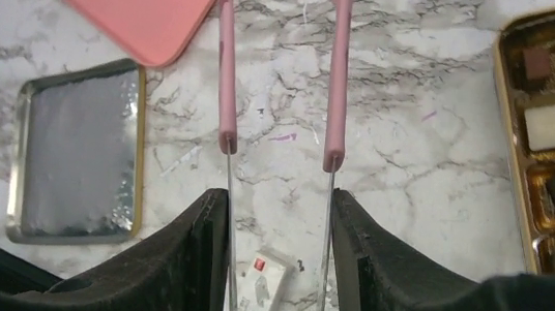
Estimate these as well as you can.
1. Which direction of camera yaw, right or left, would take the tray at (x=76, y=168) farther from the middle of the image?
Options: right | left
right
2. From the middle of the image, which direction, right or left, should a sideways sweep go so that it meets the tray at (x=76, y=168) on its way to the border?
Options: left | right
left
